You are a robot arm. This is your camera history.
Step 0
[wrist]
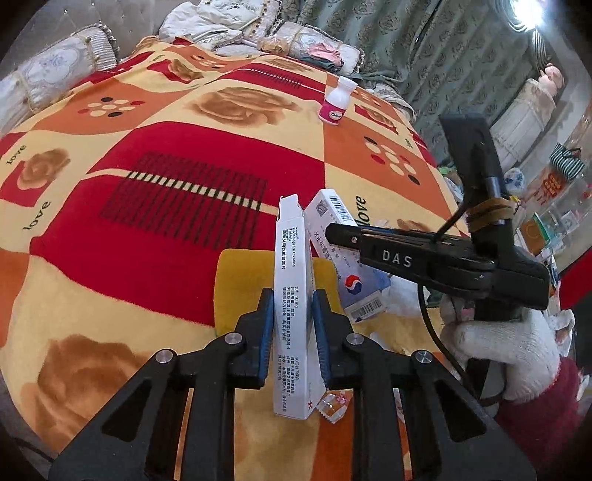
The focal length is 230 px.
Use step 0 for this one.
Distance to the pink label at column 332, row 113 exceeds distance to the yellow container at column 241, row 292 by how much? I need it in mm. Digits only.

257

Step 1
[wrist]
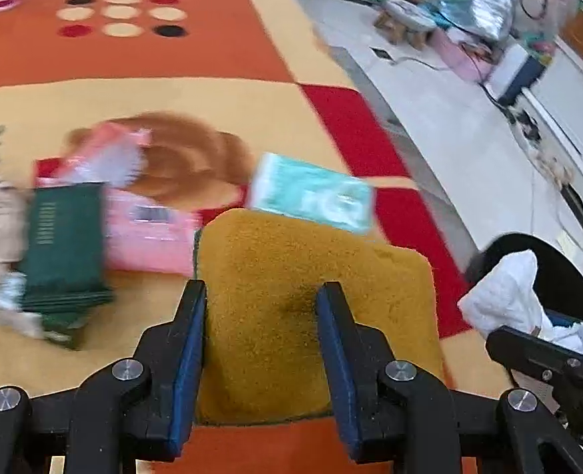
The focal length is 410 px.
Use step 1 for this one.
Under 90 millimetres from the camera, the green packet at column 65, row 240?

no

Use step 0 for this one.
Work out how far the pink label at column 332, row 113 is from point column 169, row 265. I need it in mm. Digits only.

414

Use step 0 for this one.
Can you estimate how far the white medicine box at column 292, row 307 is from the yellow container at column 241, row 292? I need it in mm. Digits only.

60

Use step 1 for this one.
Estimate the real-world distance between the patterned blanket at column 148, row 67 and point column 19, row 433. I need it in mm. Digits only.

345

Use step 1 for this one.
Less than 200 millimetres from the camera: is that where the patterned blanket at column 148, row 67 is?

no

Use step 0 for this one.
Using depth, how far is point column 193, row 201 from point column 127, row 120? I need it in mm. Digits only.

298

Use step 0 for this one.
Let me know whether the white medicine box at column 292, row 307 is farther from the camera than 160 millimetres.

no

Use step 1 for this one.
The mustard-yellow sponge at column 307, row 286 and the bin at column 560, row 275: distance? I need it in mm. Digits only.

395

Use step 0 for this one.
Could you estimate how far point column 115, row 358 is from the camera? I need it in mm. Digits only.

110

